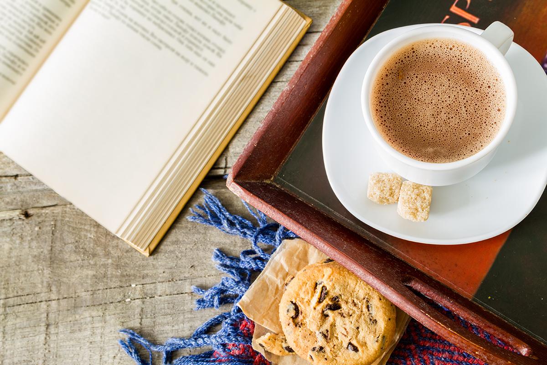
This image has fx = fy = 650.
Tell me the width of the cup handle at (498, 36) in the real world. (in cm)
Somewhere near 1.5cm.
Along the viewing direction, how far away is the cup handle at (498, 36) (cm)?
Estimated at 33.8cm.
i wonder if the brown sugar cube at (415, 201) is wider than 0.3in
yes
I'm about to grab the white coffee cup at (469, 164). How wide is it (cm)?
The white coffee cup at (469, 164): about 8.0cm.
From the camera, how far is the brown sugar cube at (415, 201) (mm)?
Maybe 365mm.
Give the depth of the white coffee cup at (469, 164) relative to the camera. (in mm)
Its depth is about 332mm.
